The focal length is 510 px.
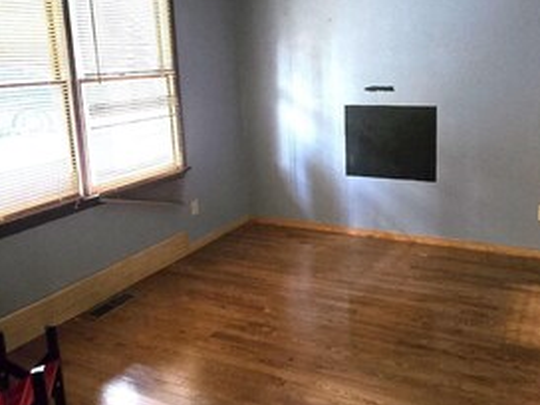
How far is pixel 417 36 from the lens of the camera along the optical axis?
3664mm

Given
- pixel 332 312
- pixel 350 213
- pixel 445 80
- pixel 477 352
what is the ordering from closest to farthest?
pixel 477 352 → pixel 332 312 → pixel 445 80 → pixel 350 213

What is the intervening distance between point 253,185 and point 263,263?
1087 mm

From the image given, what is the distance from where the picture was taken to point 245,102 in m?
4.58

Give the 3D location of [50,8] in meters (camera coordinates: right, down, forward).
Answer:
(-1.20, -1.08, 2.88)

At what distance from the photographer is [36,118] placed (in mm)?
2902

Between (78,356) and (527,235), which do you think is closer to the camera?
(78,356)

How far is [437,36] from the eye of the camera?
3.59 m

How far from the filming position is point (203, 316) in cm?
316

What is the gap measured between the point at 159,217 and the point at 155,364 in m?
1.37

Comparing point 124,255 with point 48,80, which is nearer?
point 48,80

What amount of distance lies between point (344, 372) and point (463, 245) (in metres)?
1.84

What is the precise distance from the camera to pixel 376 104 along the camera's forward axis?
396cm

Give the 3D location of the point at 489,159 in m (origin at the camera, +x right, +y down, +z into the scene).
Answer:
(1.63, -0.32, 3.64)

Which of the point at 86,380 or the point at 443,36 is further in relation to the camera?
the point at 443,36

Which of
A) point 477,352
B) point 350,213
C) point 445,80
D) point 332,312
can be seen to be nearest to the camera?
point 477,352

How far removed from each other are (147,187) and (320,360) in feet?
5.86

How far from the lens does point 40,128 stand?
115 inches

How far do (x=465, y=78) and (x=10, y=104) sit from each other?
9.52 feet

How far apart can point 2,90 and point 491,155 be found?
10.2 feet

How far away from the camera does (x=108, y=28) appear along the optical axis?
326 centimetres

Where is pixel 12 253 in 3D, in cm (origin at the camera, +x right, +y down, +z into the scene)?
(-134, 25, 291)

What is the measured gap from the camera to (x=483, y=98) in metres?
3.55
